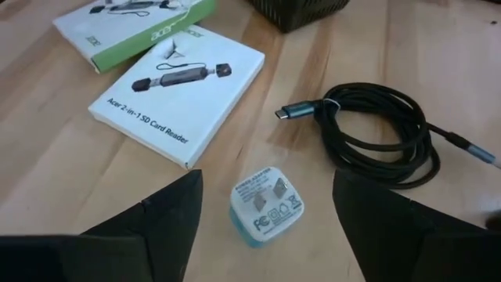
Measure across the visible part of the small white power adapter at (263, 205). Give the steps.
Physical size ≈ 3.2 cm
Opposite edges: (245, 179), (282, 232)
Size in the image = √((282 - 245)² + (232 - 179)²) = 65 px
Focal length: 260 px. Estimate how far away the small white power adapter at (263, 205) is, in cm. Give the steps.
Depth = focal length × physical size / size in the image = 260 × 3.2 / 65 = 12.8 cm
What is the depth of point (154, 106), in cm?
18.4
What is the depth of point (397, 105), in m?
0.205
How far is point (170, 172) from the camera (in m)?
0.175
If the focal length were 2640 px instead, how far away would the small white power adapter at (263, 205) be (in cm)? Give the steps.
Depth = focal length × physical size / size in the image = 2640 × 3.2 / 65 = 130.0 cm
